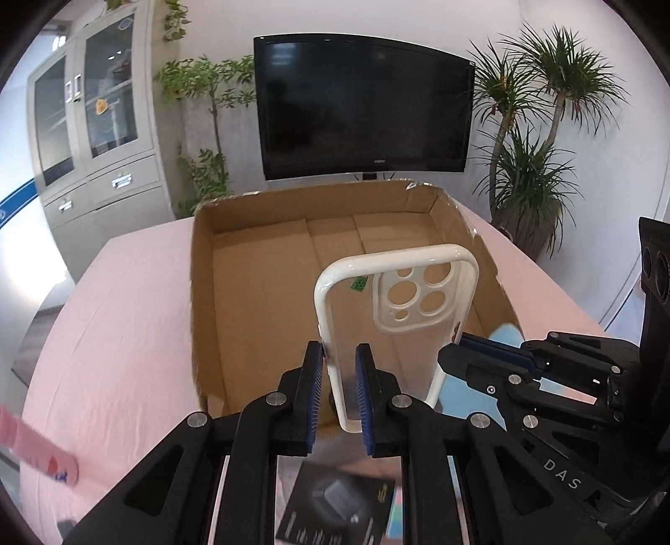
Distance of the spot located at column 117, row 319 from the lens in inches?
15.9 inches

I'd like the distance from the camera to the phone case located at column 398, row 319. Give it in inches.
5.7 inches

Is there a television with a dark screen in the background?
Yes, there is.

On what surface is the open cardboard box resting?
The cardboard box is resting on a table covered with a pale pink cloth.

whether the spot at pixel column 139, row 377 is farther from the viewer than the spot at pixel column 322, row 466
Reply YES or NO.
YES

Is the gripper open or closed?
Partly open

